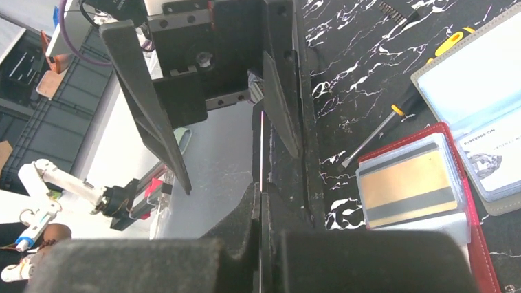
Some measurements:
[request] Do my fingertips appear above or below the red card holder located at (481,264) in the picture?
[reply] Above.
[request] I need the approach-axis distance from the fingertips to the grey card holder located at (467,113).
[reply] 11.2 cm.
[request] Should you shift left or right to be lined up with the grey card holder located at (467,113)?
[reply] Right.
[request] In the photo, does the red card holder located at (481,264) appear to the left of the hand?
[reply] No.
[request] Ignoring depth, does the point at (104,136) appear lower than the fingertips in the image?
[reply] No.
